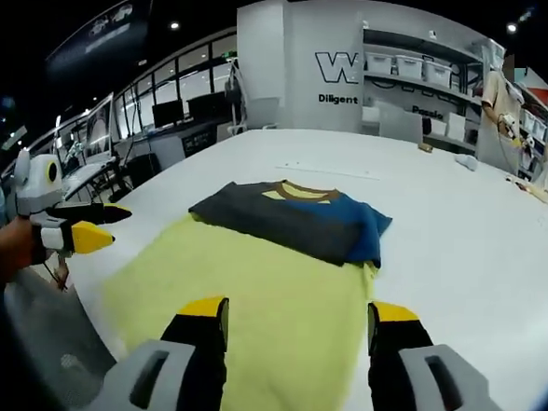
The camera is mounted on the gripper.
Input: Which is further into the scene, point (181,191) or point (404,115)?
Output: point (404,115)
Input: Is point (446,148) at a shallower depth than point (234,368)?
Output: no
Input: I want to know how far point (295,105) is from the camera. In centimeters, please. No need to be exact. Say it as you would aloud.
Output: two hundred fifty centimetres
